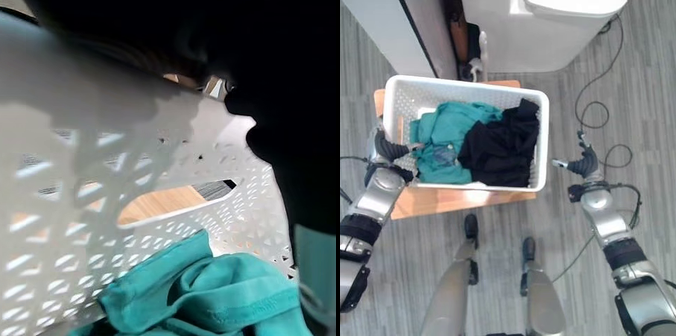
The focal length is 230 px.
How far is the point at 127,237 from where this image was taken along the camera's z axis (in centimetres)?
11.6

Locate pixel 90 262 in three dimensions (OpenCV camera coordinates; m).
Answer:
(-0.036, 0.044, 0.108)

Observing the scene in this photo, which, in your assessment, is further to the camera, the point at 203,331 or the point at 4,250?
the point at 203,331

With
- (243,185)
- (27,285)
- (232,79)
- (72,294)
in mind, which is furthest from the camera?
(243,185)

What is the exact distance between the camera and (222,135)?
0.11 m

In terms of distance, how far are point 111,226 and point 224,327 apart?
0.270 feet

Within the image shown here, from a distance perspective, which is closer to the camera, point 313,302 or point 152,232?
point 313,302

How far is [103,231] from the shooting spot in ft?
0.33

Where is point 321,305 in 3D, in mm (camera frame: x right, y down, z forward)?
(50, 45, 73)

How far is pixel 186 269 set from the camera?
0.16 meters

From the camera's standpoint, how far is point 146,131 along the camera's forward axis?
79 mm

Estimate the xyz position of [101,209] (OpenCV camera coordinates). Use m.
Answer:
(-0.026, 0.016, 0.090)

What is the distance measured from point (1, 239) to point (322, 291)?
0.331ft

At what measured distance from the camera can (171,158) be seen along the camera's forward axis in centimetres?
9.6

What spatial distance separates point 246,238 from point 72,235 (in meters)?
0.19

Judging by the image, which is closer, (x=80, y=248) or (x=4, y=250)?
(x=4, y=250)

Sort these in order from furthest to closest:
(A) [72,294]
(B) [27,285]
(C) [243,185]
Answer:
(C) [243,185] → (A) [72,294] → (B) [27,285]

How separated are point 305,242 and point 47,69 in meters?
0.08

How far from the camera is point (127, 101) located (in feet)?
0.22

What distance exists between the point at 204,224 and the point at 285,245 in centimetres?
10.8

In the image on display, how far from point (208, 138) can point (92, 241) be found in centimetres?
6.7

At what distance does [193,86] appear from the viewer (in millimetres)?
78

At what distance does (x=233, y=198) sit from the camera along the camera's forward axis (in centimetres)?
18.1
